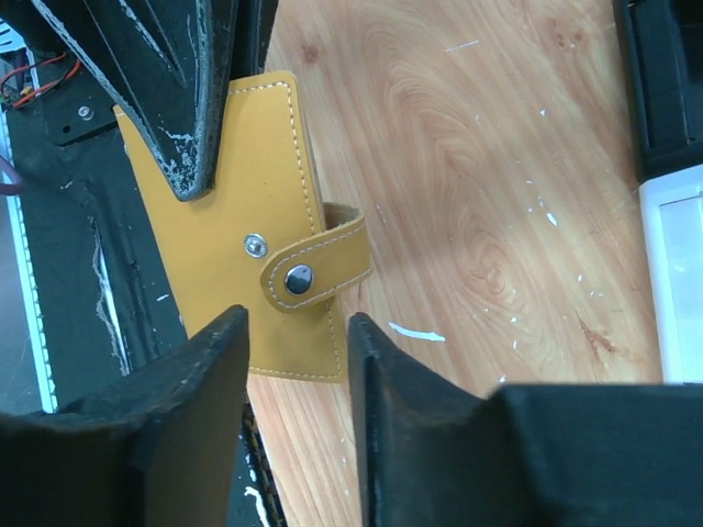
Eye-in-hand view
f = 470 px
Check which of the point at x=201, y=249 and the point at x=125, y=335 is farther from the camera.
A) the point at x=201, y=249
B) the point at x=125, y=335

B

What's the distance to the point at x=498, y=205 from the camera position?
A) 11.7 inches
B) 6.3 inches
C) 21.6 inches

A

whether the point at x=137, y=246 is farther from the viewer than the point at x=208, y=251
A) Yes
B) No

A

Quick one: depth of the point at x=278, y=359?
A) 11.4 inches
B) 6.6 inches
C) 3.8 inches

B

